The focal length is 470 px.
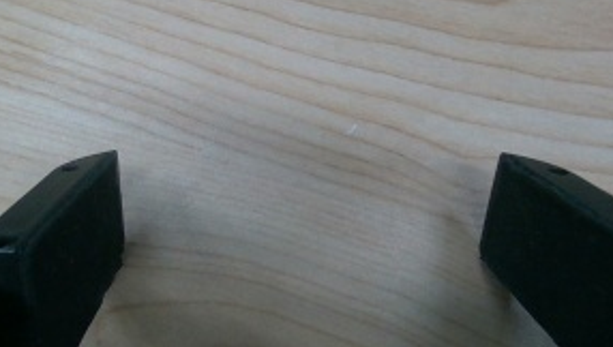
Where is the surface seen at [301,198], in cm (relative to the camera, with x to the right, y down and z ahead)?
(-0.2, 0.6, 10.9)

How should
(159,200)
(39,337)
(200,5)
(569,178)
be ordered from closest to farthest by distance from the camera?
(39,337), (569,178), (159,200), (200,5)

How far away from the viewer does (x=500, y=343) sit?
10.0 centimetres

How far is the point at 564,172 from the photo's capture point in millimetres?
86

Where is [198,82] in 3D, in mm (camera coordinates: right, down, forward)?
(-29, -24, 121)

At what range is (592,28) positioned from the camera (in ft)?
0.462

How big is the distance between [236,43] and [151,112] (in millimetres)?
31

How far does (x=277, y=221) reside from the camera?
10.6 cm

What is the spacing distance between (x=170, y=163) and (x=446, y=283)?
68 mm

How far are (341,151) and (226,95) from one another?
0.033 metres

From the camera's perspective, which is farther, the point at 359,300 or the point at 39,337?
the point at 359,300

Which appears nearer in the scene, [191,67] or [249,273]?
[249,273]

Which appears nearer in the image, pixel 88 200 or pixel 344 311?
pixel 88 200

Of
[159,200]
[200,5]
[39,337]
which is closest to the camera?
[39,337]

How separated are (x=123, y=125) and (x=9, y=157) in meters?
0.028

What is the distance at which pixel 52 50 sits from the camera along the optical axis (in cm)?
12.2

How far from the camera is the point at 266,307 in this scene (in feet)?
0.322

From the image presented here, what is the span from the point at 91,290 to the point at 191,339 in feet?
0.088

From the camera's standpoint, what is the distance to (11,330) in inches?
2.33

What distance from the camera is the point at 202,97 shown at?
0.119m

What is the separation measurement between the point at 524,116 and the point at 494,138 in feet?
0.037

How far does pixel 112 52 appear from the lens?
0.123 metres

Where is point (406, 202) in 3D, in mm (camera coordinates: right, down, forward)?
(23, 7, 112)
